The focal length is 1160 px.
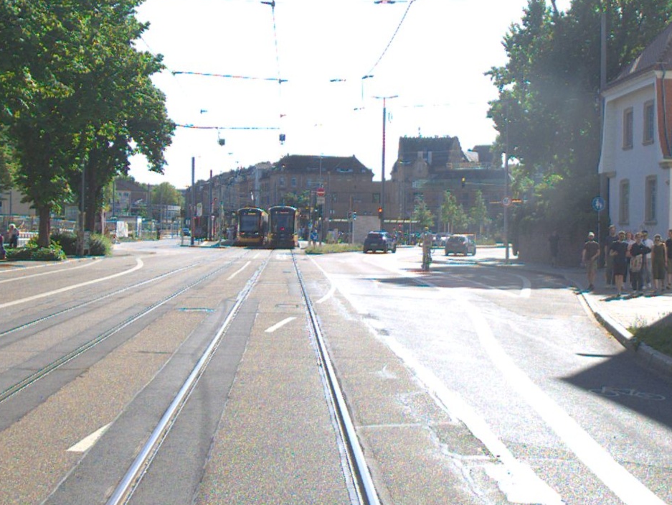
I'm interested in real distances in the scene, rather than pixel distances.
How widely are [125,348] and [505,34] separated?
2309 inches

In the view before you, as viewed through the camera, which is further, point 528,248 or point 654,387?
point 528,248

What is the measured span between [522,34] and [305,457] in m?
64.1

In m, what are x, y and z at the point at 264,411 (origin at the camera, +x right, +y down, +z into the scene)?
(-0.60, 1.28, 9.80)

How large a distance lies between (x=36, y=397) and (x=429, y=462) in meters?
4.38

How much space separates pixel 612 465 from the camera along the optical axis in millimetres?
7821

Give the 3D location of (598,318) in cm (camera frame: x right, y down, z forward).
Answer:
(561, 135, 2469)

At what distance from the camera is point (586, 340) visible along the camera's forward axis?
18783mm

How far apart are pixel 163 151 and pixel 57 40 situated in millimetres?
30109

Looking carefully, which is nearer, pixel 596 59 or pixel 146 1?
pixel 146 1

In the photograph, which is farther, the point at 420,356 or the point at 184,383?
the point at 420,356

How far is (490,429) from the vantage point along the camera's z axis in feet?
29.5

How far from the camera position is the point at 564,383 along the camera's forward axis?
40.5 feet

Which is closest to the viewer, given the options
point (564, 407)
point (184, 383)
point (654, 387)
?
point (564, 407)

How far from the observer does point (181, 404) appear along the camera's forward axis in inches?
410

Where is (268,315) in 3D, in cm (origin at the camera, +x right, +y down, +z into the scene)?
(-121, 108, 2083)

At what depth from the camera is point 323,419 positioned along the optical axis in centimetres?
953

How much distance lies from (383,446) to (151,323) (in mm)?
10780

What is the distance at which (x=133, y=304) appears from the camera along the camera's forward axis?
76.8 feet

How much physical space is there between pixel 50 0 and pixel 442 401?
27842 mm

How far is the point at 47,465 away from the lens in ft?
24.8

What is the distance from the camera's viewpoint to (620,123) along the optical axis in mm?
53331

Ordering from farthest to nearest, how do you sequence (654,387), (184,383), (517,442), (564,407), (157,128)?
(157,128) → (654,387) → (184,383) → (564,407) → (517,442)
